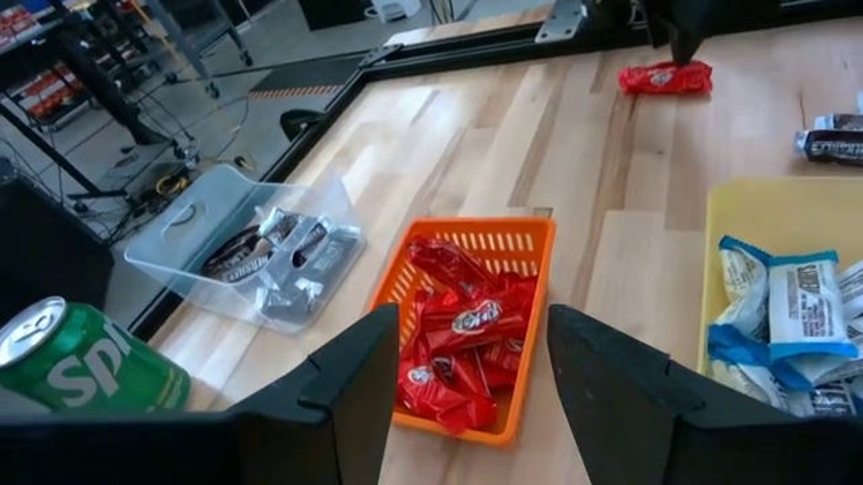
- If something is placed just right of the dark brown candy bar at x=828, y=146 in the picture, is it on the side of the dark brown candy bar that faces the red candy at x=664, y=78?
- no
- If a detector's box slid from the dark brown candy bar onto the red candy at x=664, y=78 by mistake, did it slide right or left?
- left
